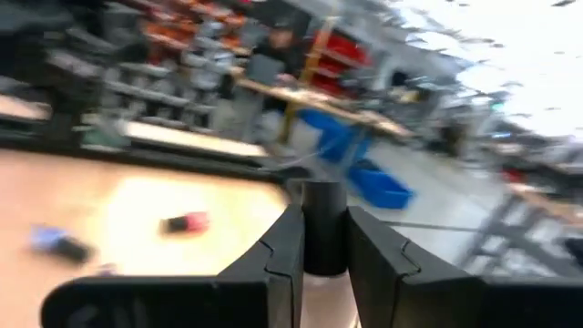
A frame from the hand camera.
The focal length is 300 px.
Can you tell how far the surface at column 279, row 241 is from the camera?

Looks like 7.4 cm.

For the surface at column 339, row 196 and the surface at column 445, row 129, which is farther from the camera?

The surface at column 445, row 129 is deeper.

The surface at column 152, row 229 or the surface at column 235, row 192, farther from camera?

The surface at column 235, row 192.

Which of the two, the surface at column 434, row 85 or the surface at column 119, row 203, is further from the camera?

The surface at column 434, row 85 is deeper.

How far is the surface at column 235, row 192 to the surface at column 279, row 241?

Roughly 49.5 cm.

